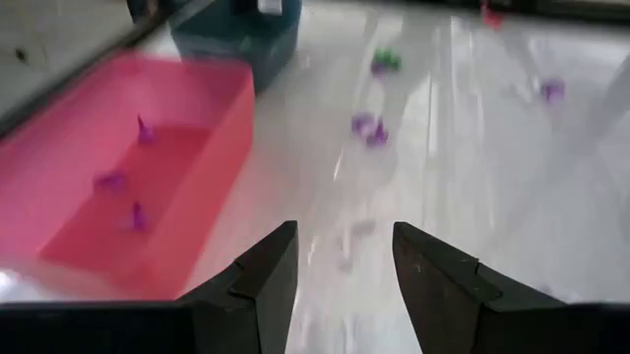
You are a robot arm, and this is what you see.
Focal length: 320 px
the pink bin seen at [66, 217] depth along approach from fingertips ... 112 millimeters.
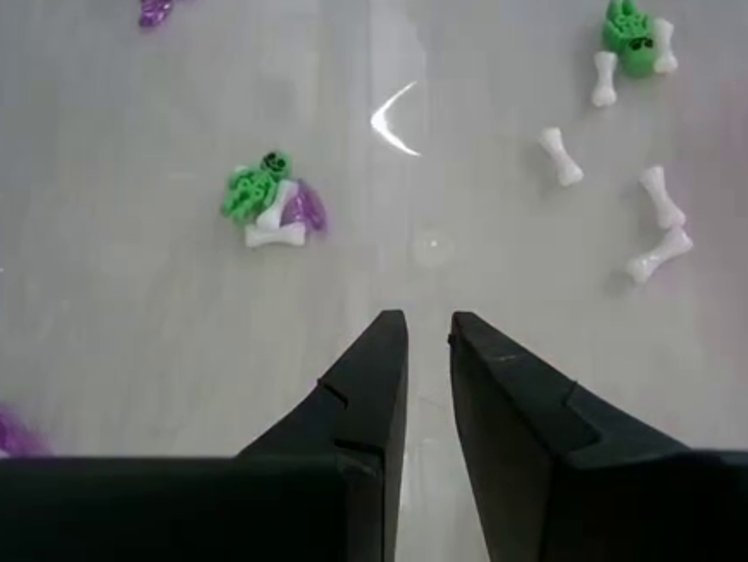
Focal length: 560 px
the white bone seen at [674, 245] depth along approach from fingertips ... 85 millimeters.
